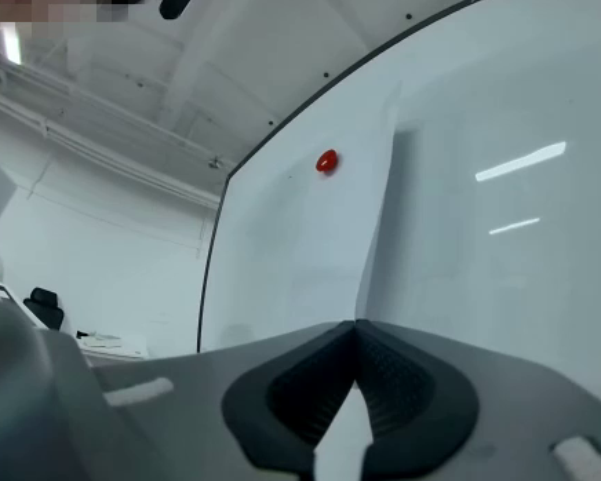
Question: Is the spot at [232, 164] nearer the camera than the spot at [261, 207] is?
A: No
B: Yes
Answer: A: No

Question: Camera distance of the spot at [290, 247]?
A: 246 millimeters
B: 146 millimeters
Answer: A: 246 millimeters

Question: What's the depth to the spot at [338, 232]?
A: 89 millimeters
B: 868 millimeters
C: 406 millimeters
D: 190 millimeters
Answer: D: 190 millimeters

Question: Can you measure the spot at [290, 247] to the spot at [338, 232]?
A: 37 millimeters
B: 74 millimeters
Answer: B: 74 millimeters

